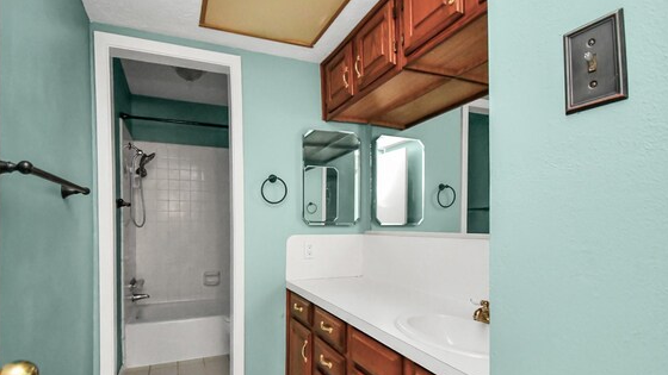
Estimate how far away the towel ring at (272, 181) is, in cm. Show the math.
Edges: (273, 173), (273, 204)
Physical size ≈ 18.9 cm
Size in the image = 204 − 173 = 31 px
Focal length ≈ 340 px
Distance = focal length × physical size ÷ size in the image = 340 × 18.9 ÷ 31 = 207.3 cm
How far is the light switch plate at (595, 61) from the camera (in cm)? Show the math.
Edges: (621, 9), (566, 113)
Physical size ≈ 15.9 cm
Size in the image = √((621 − 566)² + (113 − 9)²) = 118 px
Distance = focal length × physical size ÷ size in the image = 340 × 15.9 ÷ 118 = 45.8 cm
